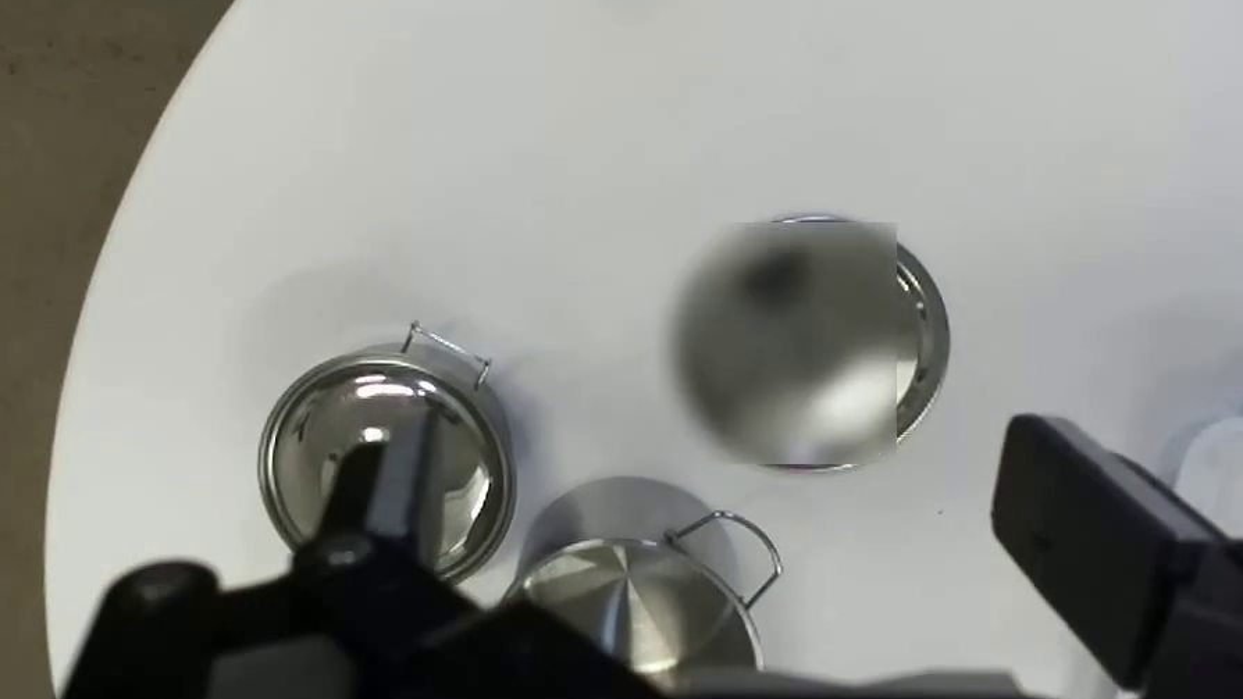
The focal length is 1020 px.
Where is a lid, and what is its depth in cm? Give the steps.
Location: (815, 346)
Edge pixels: (670, 343), (948, 343)
Size in pixels = 948 − 670 = 278 px
Real size ≈ 10.3 cm
Depth = focal length × real size ÷ size in pixels = 1020 × 10.3 ÷ 278 = 37.8 cm
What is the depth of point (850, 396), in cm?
39.1
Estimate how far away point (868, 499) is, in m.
0.400
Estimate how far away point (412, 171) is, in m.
0.400
